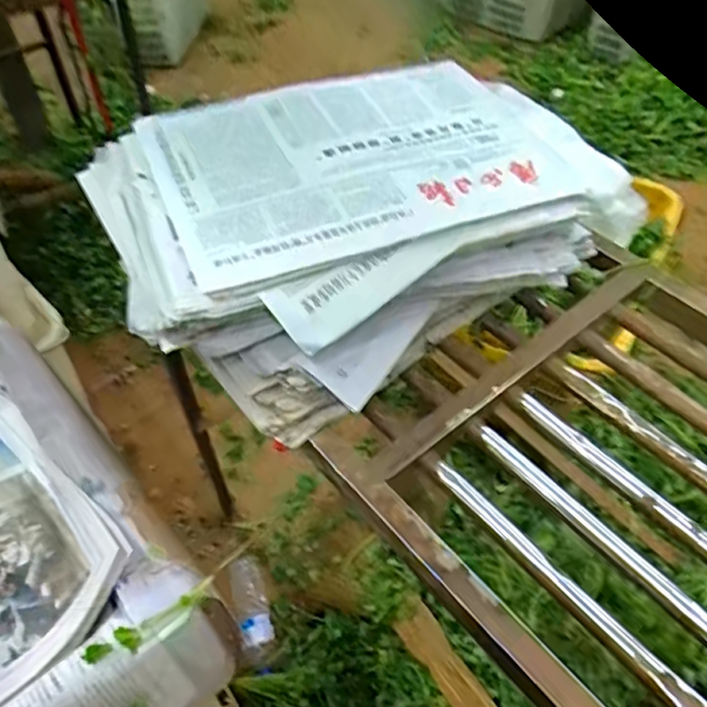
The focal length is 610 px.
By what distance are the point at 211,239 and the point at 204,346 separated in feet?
0.31

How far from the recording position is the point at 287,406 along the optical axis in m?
0.54

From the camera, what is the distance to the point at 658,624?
3.641 feet

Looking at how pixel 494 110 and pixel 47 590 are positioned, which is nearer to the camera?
pixel 47 590

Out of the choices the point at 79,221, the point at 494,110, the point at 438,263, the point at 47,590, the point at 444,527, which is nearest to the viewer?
the point at 47,590

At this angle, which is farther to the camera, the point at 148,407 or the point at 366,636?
the point at 148,407

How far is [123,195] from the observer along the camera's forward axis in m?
0.57

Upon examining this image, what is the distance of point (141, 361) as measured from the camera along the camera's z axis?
1.59m

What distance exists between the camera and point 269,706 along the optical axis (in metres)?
1.08

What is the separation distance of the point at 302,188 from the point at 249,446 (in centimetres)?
95.9

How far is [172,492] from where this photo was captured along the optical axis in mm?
1355

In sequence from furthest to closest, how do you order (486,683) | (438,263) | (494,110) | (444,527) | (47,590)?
(444,527), (486,683), (494,110), (438,263), (47,590)

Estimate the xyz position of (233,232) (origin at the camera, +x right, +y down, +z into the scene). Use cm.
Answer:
(-10.5, -10.6, 53.4)

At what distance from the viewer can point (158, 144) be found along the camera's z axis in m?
0.61

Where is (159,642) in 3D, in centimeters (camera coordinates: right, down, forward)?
(-14.4, 21.5, 45.1)

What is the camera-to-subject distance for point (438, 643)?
1014 mm

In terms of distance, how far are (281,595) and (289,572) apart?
0.153 feet

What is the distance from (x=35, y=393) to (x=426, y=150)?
45.9 centimetres

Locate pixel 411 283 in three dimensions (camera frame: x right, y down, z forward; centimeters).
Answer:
(5.2, -6.3, 55.2)

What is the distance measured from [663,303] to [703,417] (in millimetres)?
148

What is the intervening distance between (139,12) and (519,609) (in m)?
2.17

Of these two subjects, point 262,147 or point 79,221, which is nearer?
point 262,147

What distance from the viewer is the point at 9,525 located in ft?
1.62
